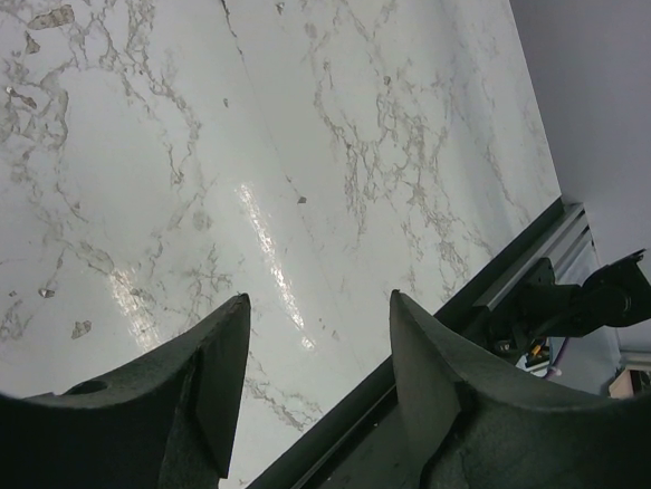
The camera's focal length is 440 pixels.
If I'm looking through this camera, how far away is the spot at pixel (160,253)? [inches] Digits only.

10.2

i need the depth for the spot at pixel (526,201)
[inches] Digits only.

23.7

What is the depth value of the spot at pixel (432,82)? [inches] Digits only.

18.8

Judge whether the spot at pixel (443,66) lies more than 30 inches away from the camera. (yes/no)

no

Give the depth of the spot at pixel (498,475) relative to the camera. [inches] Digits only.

2.4

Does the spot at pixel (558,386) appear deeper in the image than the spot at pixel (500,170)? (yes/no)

no

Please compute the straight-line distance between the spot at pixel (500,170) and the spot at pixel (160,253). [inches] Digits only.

17.8

